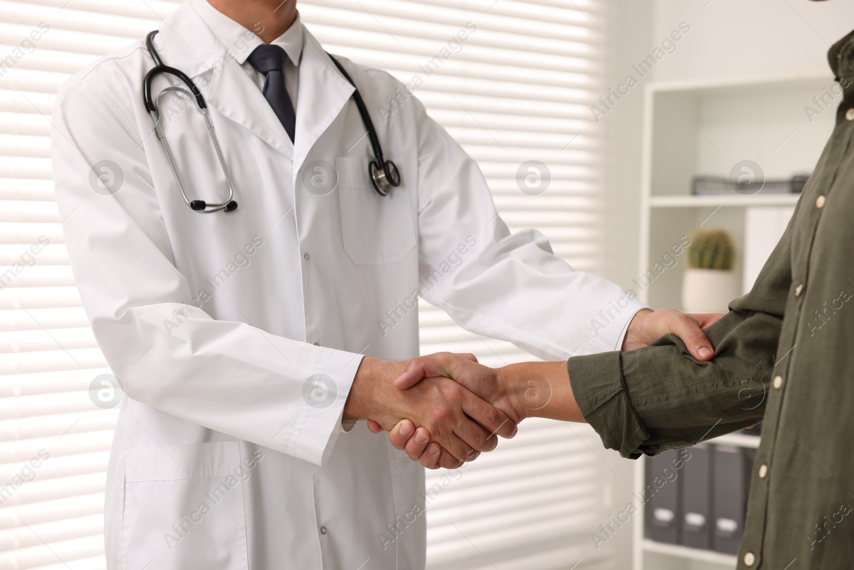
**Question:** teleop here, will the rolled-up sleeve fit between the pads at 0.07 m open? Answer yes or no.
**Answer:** no

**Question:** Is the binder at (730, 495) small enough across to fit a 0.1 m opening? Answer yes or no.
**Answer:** yes

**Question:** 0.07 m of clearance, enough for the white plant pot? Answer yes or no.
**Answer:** no

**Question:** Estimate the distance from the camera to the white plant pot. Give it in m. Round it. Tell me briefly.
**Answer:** Somewhere near 2.5 m.

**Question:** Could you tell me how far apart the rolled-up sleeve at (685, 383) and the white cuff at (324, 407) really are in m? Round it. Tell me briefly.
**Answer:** Approximately 0.5 m.

